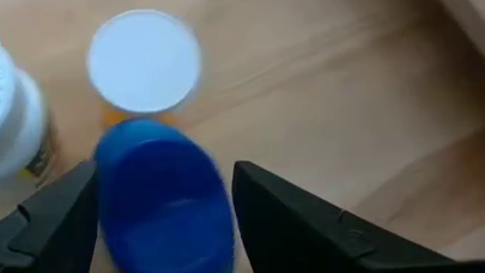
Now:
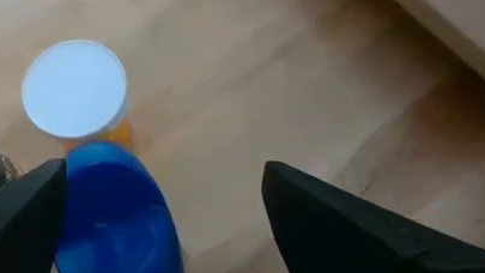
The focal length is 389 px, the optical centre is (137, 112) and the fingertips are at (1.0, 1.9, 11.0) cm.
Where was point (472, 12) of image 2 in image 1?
out of view
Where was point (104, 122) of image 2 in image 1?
[172, 104]
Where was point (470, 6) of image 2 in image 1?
out of view
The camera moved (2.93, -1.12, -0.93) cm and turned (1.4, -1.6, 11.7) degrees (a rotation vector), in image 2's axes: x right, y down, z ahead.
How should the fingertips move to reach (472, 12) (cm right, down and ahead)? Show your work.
Match in image 1: out of view, so can't triangulate
Estimated depth ≈ 19.9 cm
Right of the camera ≈ 17.4 cm
Down from the camera ≈ -5.2 cm
Offset = (right, down, depth) − fingertips = (17.4, -5.2, 19.9) − (1.0, 1.9, 11.0) = (16.4, -7.1, 8.9) cm
Between the fingers? no
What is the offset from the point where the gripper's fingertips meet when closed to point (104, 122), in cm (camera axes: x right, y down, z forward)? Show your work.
Match in image 1: (172, 104)
Lens distortion: small
With the camera's turn undone = (172, 104) rotated by (-1.4, 1.6, -11.7) degrees = (181, 105)
Parallax in x = 181 − 104 = 77 px
Pixels from centre = 181 − 137 = 44 px
Depth = (focal length × move right − pixels from centre × move ahead) ÷ parallax = (389 × 2.93 − 44 × (-0.93)) ÷ 77 = (1139.77 − (-40.92)) ÷ 77 = 1180.69 ÷ 77 = 15.3 cm
Right of the camera = (x − centre x) × depth ÷ focal length = (104 − 137) × 15.3 ÷ 389 = -1.3 cm
Down from the camera = (y − centre y) × depth ÷ focal length = (122 − 112) × 15.3 ÷ 389 = 0.4 cm
Offset = (right, down, depth) − fingertips = (-1.3, 0.4, 15.3) − (1.0, 1.9, 11.0) = (-2.3, -1.5, 4.3) cm
Between the fingers? no
